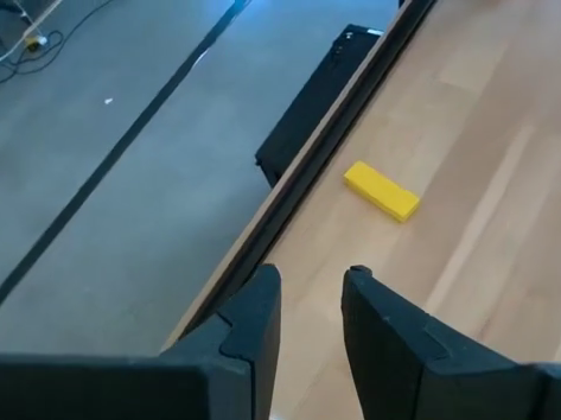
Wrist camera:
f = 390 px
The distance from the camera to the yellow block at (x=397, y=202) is 0.357 m.
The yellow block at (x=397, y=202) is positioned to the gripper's right.
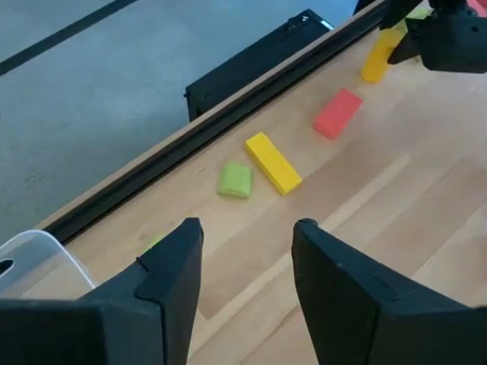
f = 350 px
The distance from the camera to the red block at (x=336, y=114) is 0.399 m.
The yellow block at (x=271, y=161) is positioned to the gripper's right.
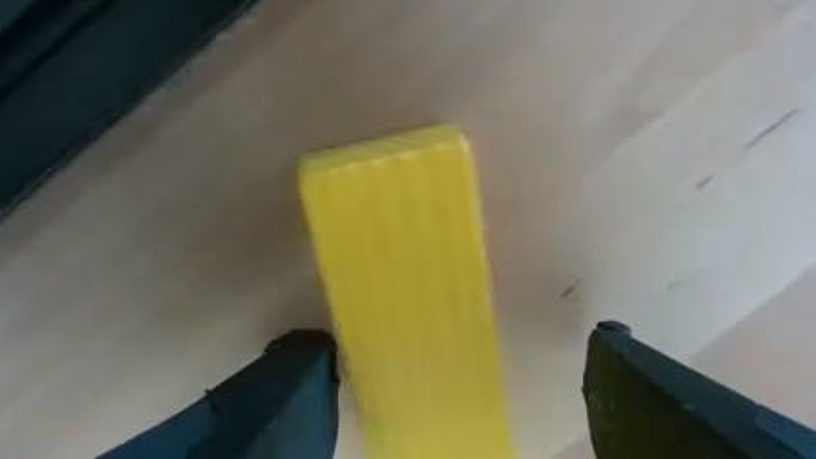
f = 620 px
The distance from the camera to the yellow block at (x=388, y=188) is 0.085 m.
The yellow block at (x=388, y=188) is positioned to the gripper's left.
